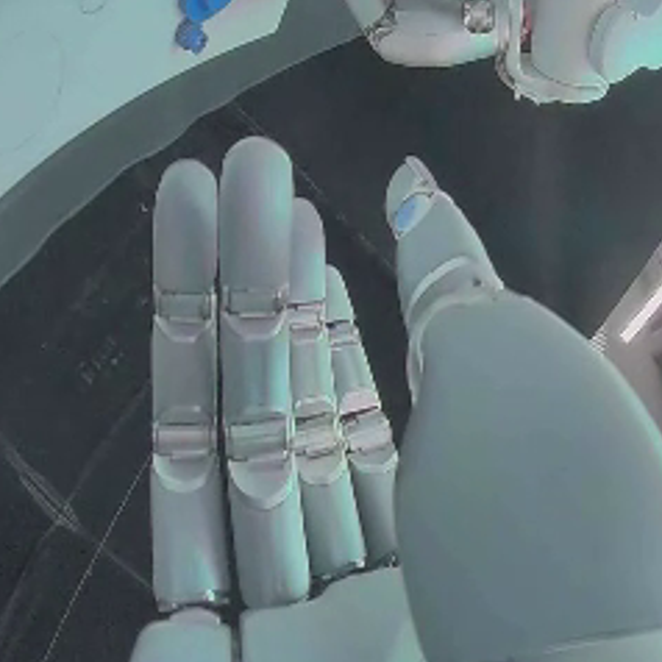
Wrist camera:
Taking depth into account, pixel <554, 232> and pixel <123, 290> are 125.8 cm apart.
The distance from the camera to pixel <123, 290> is 84.0 cm.
The distance between the camera and pixel <279, 37> comes out to 44.0 cm.
